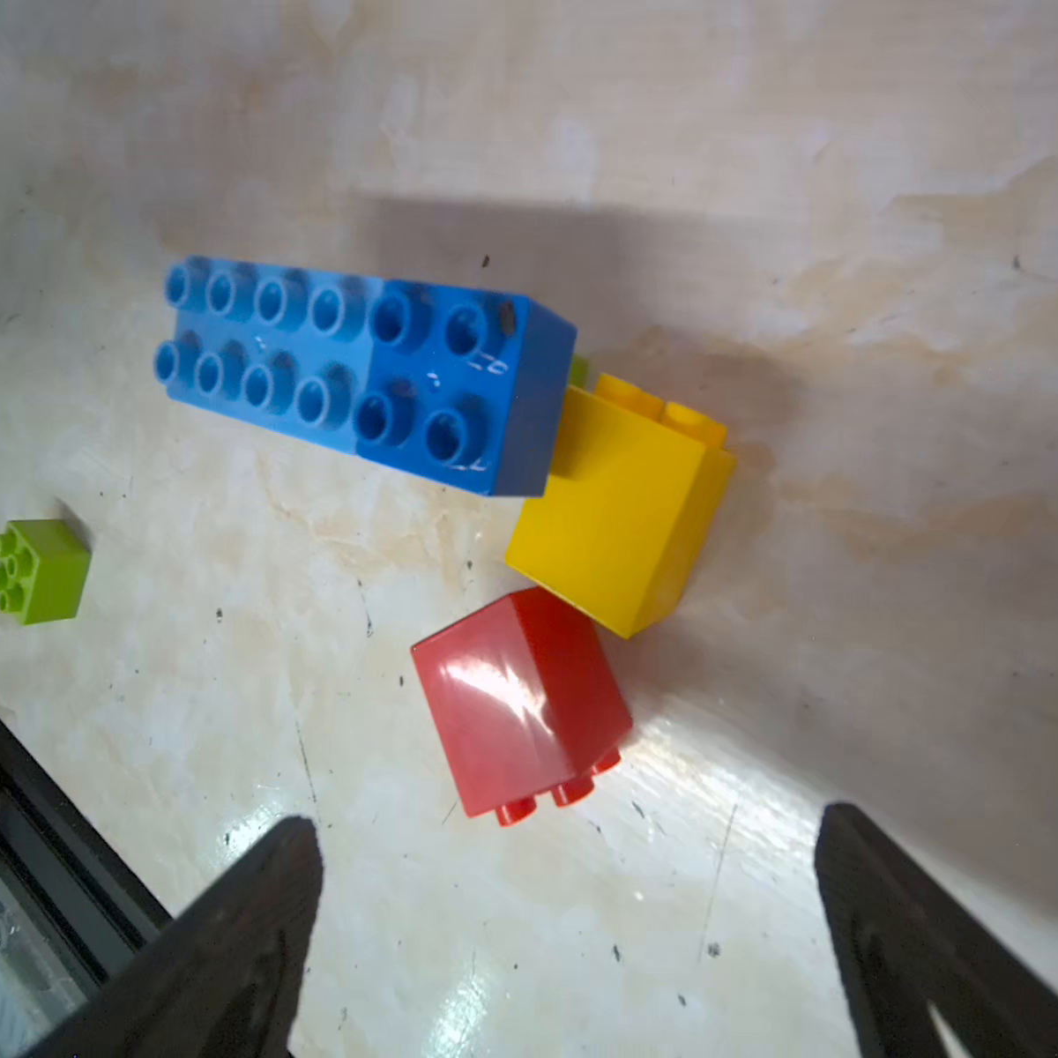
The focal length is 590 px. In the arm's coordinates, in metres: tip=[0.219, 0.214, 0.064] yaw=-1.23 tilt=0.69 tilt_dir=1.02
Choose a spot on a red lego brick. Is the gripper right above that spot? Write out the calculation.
Red lego brick: pixel (516, 677)
Where the gripper would land: (675, 744)
Error right in the image ≈ -0.027 m
Error up in the image ≈ 0.018 m
Image right, in the arm's axes = (cos(yaw), sin(yaw)) = (cos(-1.23), sin(-1.23)) = (0.334, -0.942)
Image up, in the arm's axes = (-sin(yaw), cos(yaw)) = (0.942, 0.334)
Move = error right · image right + error up · image up = -0.027 · (0.334, -0.942) + 0.018 · (0.942, 0.334) = (0.008, 0.031) m
New position = tip + move = (0.219, 0.214) + (0.008, 0.031) = (0.227, 0.245) m
Distance to move = √(0.008² + 0.031²) = 0.032 m
Lined up (within 0.02 m)? 0.032 ≥ 0.02, so no
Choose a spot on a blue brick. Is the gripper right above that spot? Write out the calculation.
Blue brick: pixel (416, 376)
Where the gripper would land: (675, 744)
Error right in the image ≈ -0.029 m
Error up in the image ≈ 0.073 m
Image right, in the arm's axes = (cos(yaw), sin(yaw)) = (cos(-1.23), sin(-1.23)) = (0.334, -0.942)
Image up, in the arm's axes = (-sin(yaw), cos(yaw)) = (0.942, 0.334)
Move = error right · image right + error up · image up = -0.029 · (0.334, -0.942) + 0.073 · (0.942, 0.334) = (0.059, 0.052) m
New position = tip + move = (0.219, 0.214) + (0.059, 0.052) = (0.278, 0.266) m
Distance to move = √(0.059² + 0.052²) = 0.079 m
Lined up (within 0.02 m)? 0.079 ≥ 0.02, so no
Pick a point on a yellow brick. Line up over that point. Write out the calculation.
Yellow brick: pixel (610, 534)
Where the gripper would land: (675, 744)
Error right in the image ≈ -0.004 m
Error up in the image ≈ 0.047 m
Image right, in the arm's axes = (cos(yaw), sin(yaw)) = (cos(-1.23), sin(-1.23)) = (0.334, -0.942)
Image up, in the arm's axes = (-sin(yaw), cos(yaw)) = (0.942, 0.334)
Move = error right · image right + error up · image up = -0.004 · (0.334, -0.942) + 0.047 · (0.942, 0.334) = (0.043, 0.019) m
New position = tip + move = (0.219, 0.214) + (0.043, 0.019) = (0.262, 0.233) m
Distance to move = √(0.043² + 0.019²) = 0.047 m
Already lined up (within 0.02 m)? 0.047 ≥ 0.02, so no
